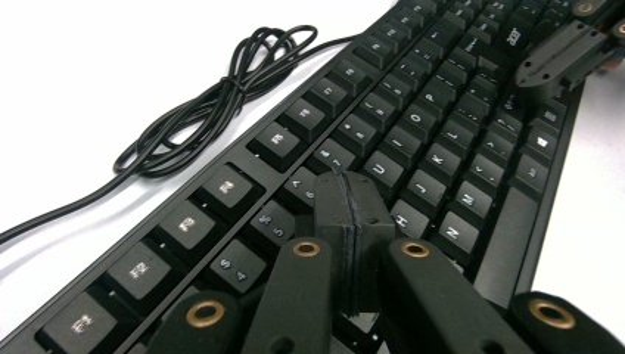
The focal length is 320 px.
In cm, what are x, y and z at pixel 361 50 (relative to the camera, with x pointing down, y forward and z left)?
(-6.7, 17.0, -2.7)

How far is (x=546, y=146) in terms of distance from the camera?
159mm

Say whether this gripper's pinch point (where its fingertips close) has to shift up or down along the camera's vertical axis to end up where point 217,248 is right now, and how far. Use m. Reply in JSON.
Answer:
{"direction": "down", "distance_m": 0.017}

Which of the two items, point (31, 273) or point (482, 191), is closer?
point (31, 273)

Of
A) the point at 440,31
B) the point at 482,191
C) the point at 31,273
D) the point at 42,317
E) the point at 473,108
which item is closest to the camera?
the point at 42,317

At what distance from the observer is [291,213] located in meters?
0.115

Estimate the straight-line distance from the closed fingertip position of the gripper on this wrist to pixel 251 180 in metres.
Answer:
0.035

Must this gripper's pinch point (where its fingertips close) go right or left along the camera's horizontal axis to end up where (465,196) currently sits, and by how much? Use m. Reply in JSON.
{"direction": "right", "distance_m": 0.053}

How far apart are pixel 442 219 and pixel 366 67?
0.285 feet

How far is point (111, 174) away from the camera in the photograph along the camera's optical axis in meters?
0.132

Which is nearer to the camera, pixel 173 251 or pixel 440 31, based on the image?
pixel 173 251

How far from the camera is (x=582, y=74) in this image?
0.155 m

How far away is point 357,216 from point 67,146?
13.0 centimetres

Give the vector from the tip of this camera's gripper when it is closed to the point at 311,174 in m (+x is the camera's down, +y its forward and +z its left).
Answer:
(-0.007, 0.010, 0.010)

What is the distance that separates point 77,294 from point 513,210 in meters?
0.161

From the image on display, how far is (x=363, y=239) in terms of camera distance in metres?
0.077

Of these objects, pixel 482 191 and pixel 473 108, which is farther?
pixel 473 108

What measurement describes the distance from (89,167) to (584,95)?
300 mm

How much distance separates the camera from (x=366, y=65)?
16.6 cm

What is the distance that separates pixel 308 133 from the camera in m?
0.133

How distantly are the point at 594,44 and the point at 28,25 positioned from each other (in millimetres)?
284

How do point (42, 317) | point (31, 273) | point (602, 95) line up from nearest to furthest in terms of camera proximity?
point (42, 317) → point (31, 273) → point (602, 95)

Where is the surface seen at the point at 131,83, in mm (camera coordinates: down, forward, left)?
(-47, 159, 90)

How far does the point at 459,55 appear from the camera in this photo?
0.606ft

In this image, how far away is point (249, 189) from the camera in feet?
0.375

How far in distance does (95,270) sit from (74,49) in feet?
0.428

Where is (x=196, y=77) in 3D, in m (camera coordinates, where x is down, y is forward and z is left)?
(-0.052, 0.168, 0.060)
